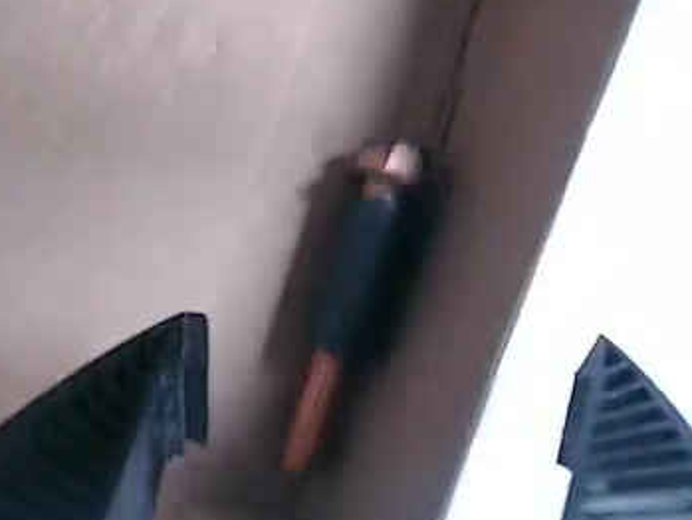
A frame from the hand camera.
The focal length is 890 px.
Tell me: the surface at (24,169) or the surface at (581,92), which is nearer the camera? The surface at (581,92).
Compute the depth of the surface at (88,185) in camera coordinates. The camera is 187 millimeters from the surface at (88,185).
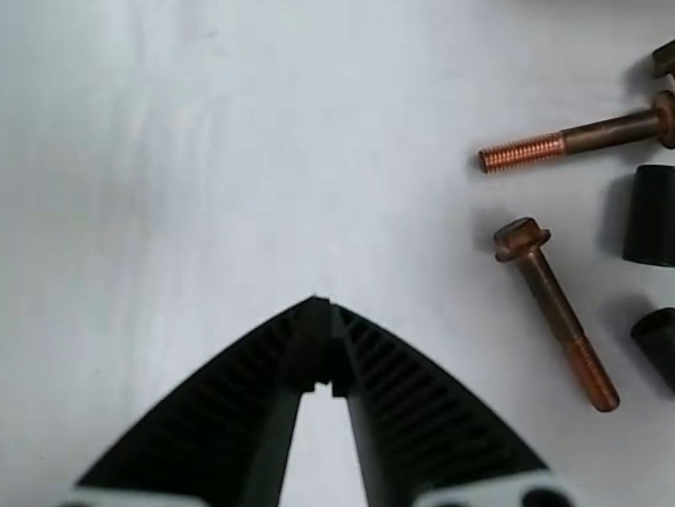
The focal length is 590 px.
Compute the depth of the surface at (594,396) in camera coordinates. The camera is 205 millimeters from the surface at (594,396).
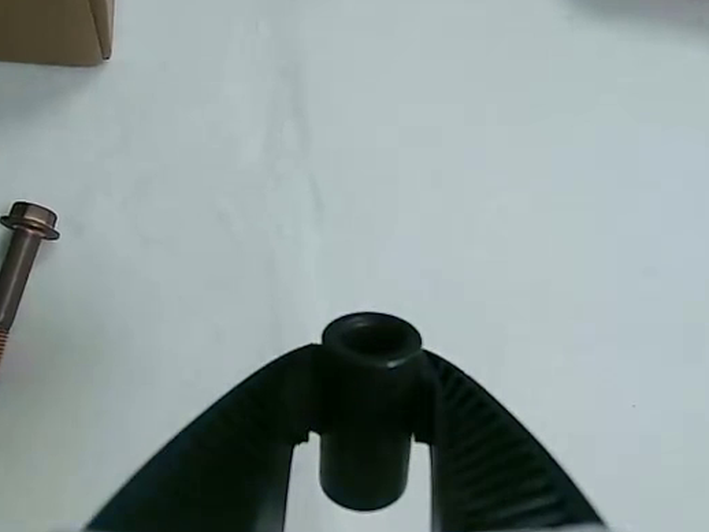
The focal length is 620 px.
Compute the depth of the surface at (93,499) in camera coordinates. The camera is 225 millimeters from the surface at (93,499).
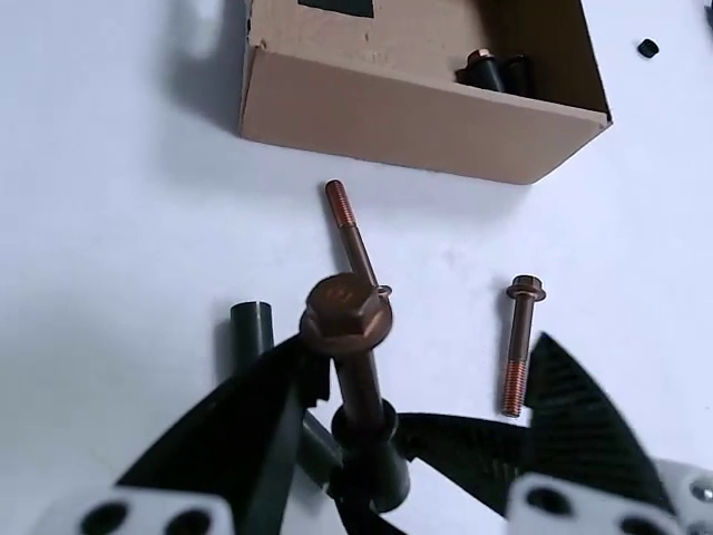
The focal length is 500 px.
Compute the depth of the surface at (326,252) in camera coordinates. The camera is 254 millimeters from the surface at (326,252).
